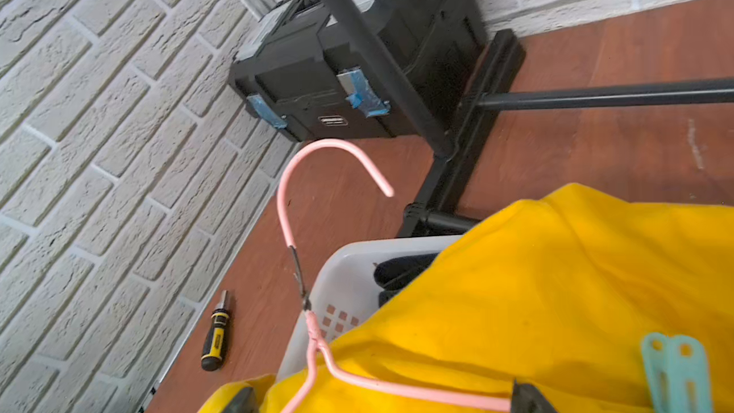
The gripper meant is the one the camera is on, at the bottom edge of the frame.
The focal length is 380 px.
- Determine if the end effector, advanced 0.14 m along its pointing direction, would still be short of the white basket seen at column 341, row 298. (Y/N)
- Y
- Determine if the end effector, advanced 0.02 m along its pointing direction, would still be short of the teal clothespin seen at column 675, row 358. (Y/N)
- Y
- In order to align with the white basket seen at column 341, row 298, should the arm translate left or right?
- left
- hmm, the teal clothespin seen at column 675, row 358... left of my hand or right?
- right
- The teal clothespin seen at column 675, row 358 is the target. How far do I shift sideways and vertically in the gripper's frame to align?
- right: 0.109 m, down: 0.032 m
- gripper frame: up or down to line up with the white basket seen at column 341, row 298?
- down
